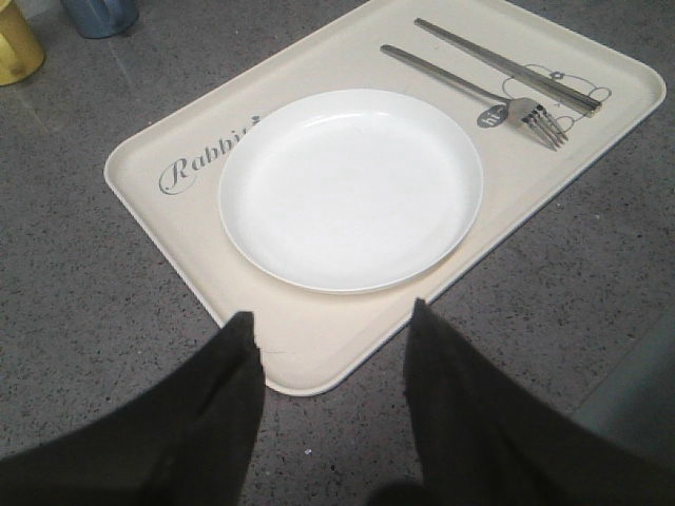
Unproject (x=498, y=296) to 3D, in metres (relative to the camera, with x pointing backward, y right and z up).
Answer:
(-0.317, 0.098, -0.041)

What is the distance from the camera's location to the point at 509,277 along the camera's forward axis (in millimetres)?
323

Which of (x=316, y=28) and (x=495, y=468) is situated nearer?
(x=495, y=468)

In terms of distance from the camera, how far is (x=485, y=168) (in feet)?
1.235

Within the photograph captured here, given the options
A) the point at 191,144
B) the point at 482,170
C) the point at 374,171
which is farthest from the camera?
the point at 191,144

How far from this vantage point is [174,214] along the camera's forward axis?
1.251 feet

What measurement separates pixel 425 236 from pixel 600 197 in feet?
0.399

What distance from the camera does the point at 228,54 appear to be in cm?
49.4

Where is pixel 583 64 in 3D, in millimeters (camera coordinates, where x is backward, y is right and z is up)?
(-428, 201, 135)

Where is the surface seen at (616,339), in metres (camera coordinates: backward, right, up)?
(-0.294, 0.157, -0.062)

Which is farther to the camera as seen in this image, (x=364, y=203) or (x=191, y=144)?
(x=191, y=144)

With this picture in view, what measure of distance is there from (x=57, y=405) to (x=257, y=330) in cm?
12.3

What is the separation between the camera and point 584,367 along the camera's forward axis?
0.287m

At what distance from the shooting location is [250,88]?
45.7 centimetres

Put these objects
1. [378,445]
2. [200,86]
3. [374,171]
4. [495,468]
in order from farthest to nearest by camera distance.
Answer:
[200,86] > [374,171] > [378,445] > [495,468]

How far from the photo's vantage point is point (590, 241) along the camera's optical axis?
332 millimetres

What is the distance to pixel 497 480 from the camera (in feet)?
0.242

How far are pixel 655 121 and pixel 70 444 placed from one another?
43.0 cm

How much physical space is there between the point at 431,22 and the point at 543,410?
46.7 centimetres

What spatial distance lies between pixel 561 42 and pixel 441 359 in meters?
0.430

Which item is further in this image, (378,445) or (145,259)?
(145,259)

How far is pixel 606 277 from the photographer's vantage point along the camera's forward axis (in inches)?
12.48

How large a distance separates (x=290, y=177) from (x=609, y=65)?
27.5 centimetres
